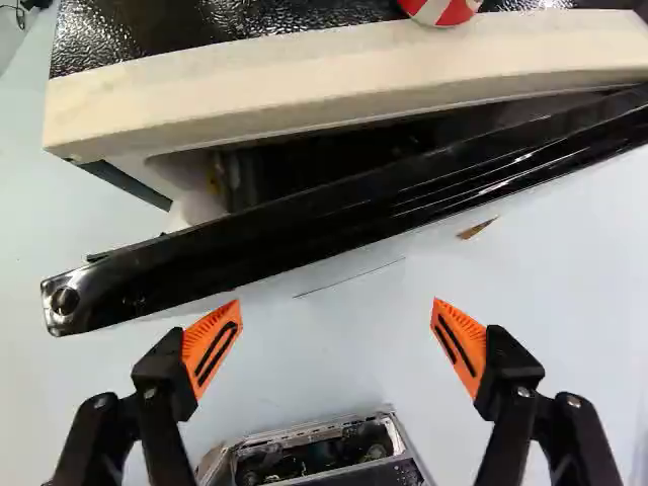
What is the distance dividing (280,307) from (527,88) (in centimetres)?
85.7

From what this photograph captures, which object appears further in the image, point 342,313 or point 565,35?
point 342,313

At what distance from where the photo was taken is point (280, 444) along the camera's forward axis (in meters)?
0.77

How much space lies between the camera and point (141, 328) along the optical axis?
868 mm

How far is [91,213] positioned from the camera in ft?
3.06

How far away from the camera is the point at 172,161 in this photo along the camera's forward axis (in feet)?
0.71

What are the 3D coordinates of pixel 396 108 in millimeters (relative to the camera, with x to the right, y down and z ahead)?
(43, -100, 168)

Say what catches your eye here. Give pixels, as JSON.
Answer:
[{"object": "door", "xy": [304, 229]}]

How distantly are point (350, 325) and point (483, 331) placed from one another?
2.580 ft

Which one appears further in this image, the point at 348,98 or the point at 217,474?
the point at 217,474

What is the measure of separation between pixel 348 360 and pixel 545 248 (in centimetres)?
90.2

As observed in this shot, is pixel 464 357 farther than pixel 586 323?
No

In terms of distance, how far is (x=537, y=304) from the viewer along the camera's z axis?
0.93 meters

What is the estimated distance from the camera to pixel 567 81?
0.535 feet

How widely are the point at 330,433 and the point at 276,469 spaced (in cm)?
18.1

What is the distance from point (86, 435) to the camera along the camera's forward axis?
0.284ft

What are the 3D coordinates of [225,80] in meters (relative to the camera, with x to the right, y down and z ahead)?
(-0.068, -0.108, 0.150)

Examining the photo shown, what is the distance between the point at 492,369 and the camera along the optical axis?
0.11m
